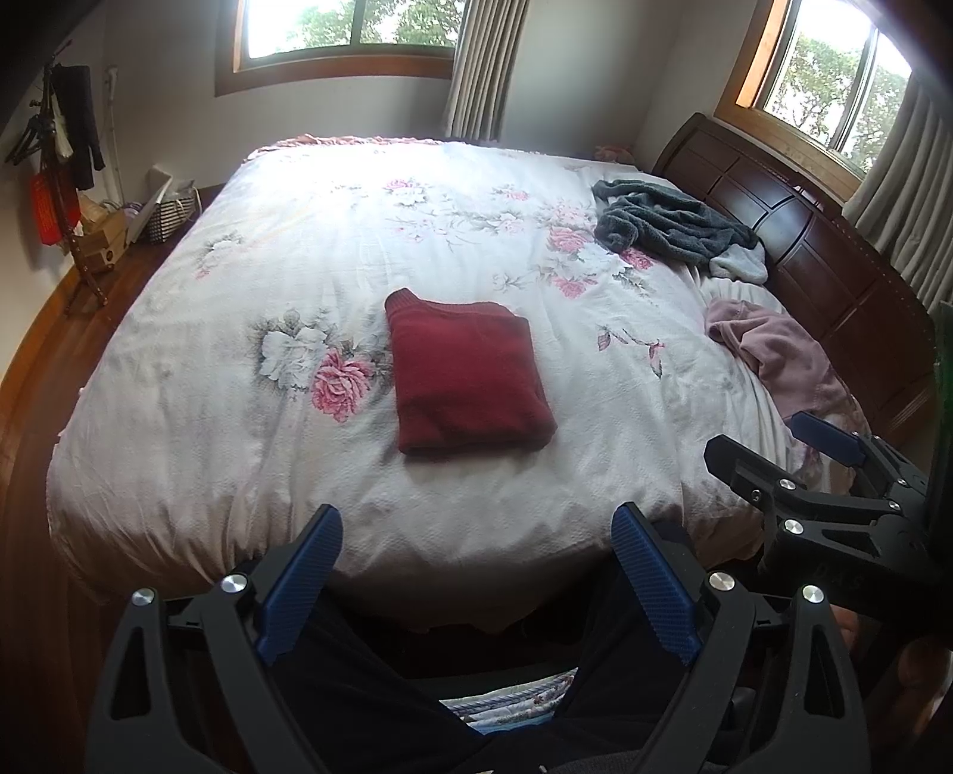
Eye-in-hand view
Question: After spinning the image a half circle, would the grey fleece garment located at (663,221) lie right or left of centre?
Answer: left

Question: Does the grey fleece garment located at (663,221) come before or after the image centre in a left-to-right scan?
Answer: after

